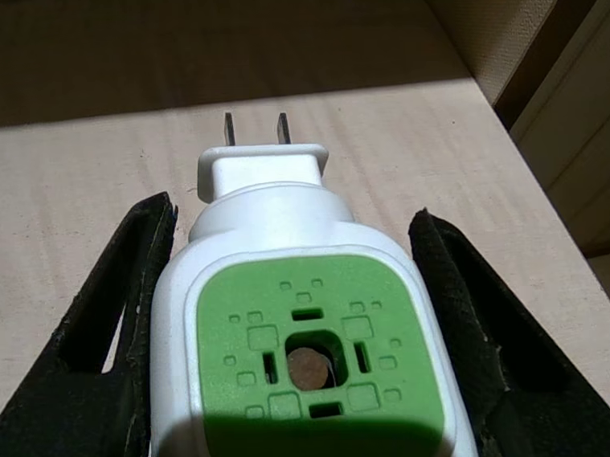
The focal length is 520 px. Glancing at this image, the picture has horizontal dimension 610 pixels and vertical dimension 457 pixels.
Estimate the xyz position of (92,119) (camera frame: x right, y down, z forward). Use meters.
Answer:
(-0.091, -0.047, 0.216)

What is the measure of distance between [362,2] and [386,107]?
0.078 meters

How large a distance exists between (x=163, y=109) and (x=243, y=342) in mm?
168

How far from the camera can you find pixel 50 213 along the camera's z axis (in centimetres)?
18.5

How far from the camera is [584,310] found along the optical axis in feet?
0.614

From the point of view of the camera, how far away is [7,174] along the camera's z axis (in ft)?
0.639

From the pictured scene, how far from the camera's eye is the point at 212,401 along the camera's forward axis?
0.073 m

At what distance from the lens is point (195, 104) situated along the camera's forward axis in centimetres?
22.6

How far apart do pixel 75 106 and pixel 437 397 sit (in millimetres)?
200

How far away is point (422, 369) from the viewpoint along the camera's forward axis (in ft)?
0.268

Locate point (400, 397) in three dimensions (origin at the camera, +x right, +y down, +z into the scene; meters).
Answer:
(0.014, 0.026, 0.079)

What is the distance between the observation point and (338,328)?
8.1 cm

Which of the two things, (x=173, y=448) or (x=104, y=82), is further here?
(x=104, y=82)

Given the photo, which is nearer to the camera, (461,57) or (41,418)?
(41,418)

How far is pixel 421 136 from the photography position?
0.229 m

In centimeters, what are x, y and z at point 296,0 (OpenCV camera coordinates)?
(-0.5, -12.0, 27.5)

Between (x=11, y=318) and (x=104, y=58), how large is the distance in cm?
13.4

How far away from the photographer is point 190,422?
0.073m

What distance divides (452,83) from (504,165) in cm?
5.2

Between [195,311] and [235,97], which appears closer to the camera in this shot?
[195,311]

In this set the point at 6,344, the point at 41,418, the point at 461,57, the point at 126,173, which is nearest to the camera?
the point at 41,418

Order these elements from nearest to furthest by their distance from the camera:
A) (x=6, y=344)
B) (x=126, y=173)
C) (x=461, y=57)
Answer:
(x=6, y=344)
(x=126, y=173)
(x=461, y=57)
